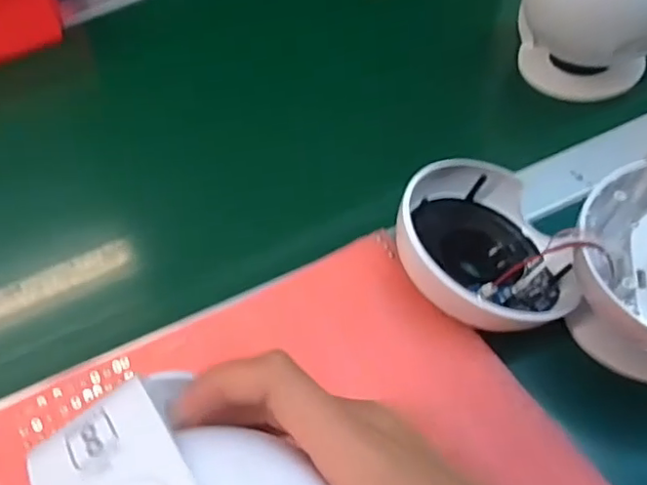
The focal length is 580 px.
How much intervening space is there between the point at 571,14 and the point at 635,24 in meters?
0.042

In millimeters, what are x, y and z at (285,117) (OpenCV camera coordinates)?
(-46, -145, 682)

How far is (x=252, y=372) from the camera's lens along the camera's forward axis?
0.605 ft

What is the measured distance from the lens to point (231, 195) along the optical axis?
0.692 meters

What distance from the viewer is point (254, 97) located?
2.241 feet

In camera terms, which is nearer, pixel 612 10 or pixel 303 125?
pixel 612 10

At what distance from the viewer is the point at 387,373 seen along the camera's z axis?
358 mm

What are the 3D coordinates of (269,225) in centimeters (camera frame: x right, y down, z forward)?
(-6.5, -1.9, 68.8)

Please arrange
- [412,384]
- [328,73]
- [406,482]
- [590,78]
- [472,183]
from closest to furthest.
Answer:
1. [406,482]
2. [412,384]
3. [472,183]
4. [590,78]
5. [328,73]

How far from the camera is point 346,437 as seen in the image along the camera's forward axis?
179 millimetres

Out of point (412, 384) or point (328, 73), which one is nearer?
point (412, 384)

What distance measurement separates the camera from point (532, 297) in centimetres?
36.7

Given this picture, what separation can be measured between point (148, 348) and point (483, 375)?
0.208 meters

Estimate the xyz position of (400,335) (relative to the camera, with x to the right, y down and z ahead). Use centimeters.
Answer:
(4.7, 5.8, 36.7)

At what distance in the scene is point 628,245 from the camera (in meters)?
0.334

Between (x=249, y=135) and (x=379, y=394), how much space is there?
0.419m

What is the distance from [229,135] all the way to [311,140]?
98 millimetres

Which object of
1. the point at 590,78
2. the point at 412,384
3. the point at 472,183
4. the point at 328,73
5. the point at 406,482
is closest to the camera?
the point at 406,482

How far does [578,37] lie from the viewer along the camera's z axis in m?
0.453

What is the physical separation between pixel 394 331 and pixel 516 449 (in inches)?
3.70

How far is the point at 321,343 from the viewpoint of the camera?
367 mm

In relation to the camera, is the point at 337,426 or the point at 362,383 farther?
the point at 362,383

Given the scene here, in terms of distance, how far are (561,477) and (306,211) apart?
0.429 metres
